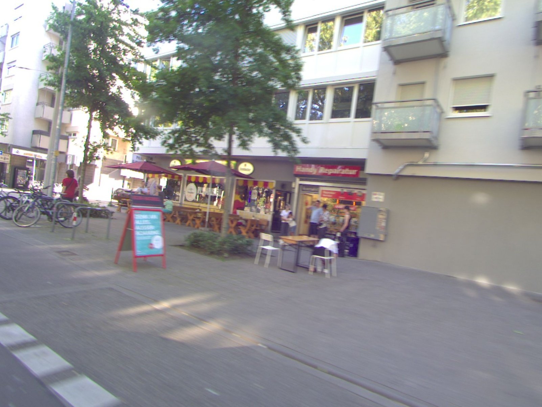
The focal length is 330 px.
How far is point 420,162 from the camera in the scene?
10063 mm

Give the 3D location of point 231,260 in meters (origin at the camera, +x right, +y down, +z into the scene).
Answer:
(-1.00, 1.41, 8.64)

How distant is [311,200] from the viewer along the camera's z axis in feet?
49.6

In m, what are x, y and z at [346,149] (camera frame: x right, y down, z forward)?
(2.78, -1.92, 12.21)

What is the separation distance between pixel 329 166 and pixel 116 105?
9.14 m

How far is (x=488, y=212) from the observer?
9.26 meters

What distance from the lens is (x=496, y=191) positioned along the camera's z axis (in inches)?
361

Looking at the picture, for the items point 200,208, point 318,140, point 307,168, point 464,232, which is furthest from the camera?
point 200,208

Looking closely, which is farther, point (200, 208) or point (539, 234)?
point (200, 208)

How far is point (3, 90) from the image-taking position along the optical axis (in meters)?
35.9

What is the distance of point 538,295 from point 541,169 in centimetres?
318

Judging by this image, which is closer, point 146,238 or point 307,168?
point 146,238

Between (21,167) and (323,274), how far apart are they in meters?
35.8

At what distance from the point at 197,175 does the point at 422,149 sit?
1218 centimetres

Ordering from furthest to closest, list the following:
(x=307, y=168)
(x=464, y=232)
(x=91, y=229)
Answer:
1. (x=307, y=168)
2. (x=91, y=229)
3. (x=464, y=232)

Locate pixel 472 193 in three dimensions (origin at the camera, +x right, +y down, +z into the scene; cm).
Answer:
(596, -29, 954)

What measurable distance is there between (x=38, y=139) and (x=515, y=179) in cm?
3742

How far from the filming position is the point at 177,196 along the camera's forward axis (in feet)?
76.7

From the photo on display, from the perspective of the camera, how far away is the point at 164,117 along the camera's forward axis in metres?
8.92

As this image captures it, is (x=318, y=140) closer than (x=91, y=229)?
No

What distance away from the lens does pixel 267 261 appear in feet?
29.7

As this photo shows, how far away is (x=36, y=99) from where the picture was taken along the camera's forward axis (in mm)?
34057

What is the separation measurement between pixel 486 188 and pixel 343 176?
16.2ft
